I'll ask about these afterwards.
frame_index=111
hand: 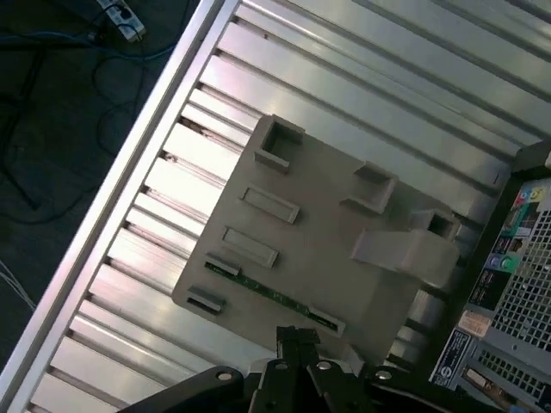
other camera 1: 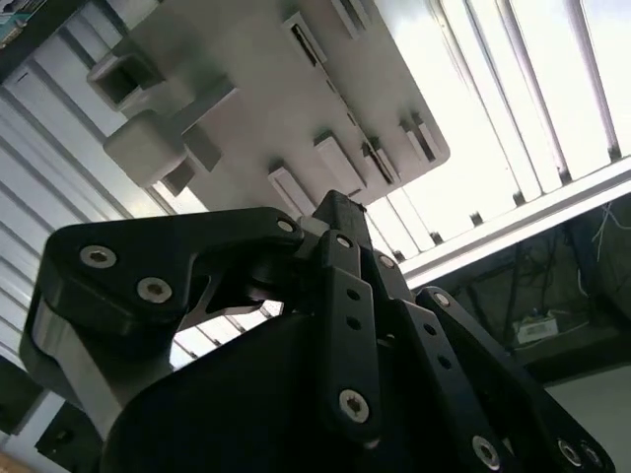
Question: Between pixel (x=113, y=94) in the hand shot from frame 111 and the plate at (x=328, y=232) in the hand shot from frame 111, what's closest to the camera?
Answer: the plate at (x=328, y=232) in the hand shot from frame 111

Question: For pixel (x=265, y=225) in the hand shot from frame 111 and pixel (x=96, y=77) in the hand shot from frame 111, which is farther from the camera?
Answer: pixel (x=96, y=77) in the hand shot from frame 111

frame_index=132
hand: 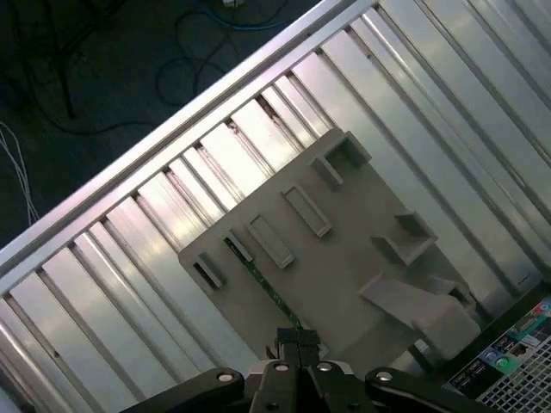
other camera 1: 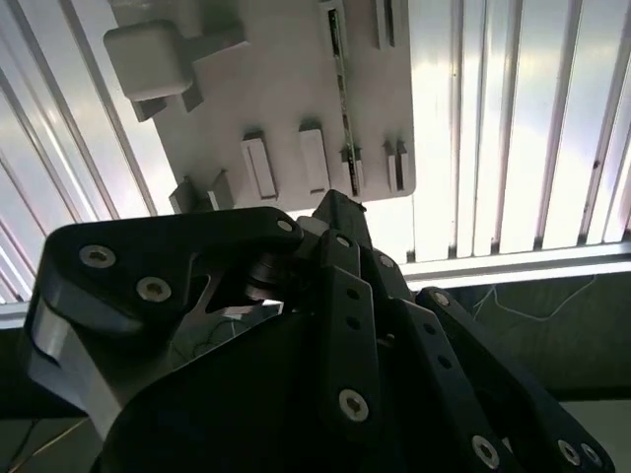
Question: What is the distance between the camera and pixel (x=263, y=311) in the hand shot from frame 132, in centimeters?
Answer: 33.1 centimeters

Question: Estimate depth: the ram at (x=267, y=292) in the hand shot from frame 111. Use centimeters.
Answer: 32.8 centimeters

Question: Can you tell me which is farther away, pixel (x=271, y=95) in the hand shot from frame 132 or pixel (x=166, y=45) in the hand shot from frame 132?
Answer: pixel (x=166, y=45) in the hand shot from frame 132

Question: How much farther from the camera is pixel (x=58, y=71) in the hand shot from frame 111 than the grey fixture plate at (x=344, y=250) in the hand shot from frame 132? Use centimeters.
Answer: 81.5 centimeters

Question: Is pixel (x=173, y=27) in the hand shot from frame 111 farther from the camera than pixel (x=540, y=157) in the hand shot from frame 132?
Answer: yes

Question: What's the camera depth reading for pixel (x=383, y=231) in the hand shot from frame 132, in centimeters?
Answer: 33.8 centimeters

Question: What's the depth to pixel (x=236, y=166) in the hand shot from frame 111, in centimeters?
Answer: 33.7 centimeters

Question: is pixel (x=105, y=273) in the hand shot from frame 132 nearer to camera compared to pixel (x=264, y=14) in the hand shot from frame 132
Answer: yes

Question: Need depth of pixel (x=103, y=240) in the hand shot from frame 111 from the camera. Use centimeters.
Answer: 33.7 centimeters

